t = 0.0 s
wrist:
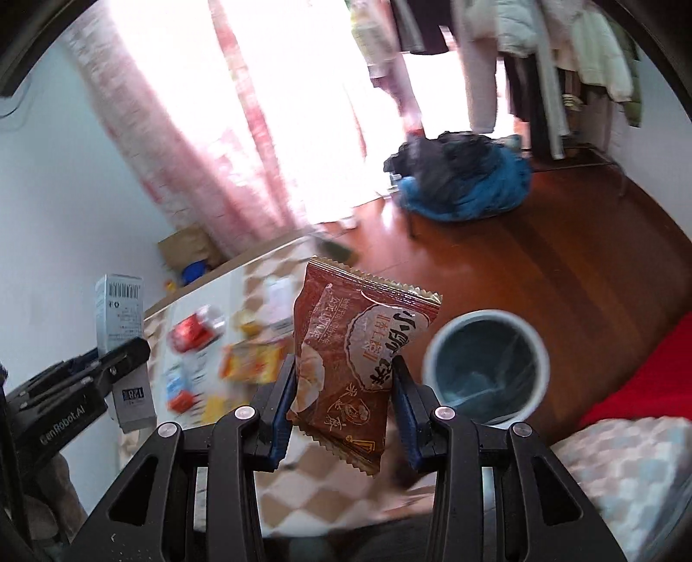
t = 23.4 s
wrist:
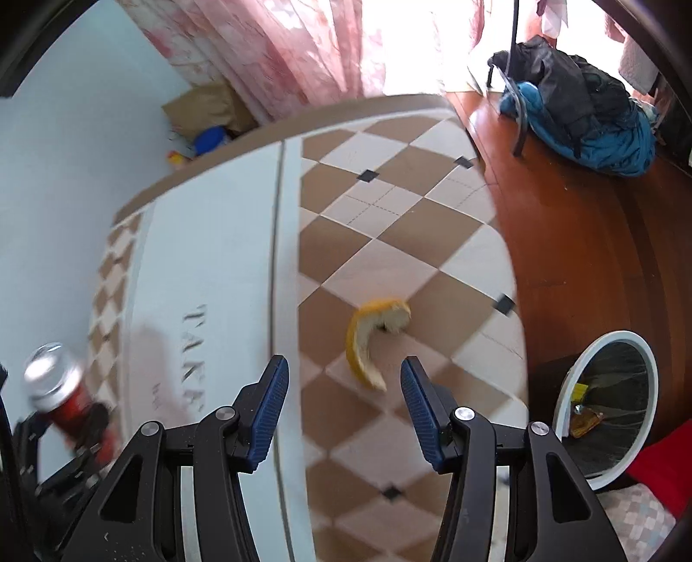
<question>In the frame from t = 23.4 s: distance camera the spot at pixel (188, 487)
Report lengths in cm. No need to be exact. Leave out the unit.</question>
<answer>17</answer>
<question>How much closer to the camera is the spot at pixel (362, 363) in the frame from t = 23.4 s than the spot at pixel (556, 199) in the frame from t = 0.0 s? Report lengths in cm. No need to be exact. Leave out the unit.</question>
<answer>78</answer>
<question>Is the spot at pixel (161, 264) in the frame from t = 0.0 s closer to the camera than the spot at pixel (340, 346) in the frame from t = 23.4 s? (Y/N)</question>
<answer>N</answer>
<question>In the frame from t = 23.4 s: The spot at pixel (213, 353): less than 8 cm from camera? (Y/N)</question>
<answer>N</answer>
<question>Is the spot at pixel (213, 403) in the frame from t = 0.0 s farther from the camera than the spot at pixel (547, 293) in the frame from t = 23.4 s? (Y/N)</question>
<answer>N</answer>
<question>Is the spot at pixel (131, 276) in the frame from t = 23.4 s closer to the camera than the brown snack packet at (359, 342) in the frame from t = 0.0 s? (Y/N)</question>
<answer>N</answer>
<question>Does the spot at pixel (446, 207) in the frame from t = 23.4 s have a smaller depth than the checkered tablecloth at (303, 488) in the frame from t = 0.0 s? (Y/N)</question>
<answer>Y</answer>
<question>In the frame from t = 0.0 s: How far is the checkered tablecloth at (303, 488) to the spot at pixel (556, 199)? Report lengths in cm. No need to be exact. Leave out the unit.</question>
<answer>144</answer>
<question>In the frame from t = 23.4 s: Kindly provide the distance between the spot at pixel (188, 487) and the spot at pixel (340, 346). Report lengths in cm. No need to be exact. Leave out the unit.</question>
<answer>21</answer>
